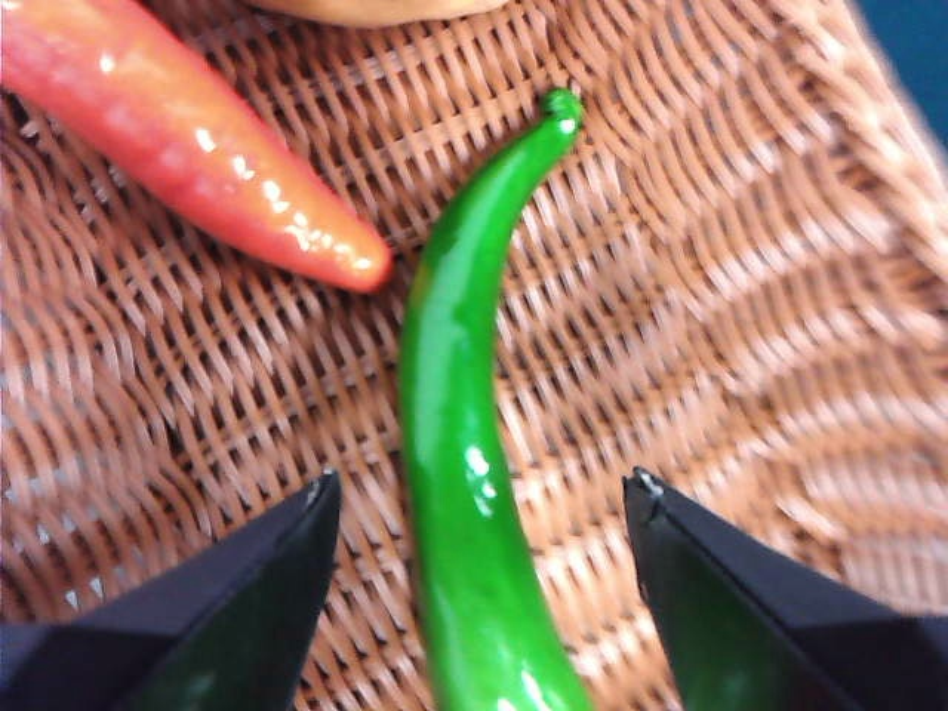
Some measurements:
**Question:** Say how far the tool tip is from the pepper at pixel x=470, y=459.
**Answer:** Something like 0.011 meters.

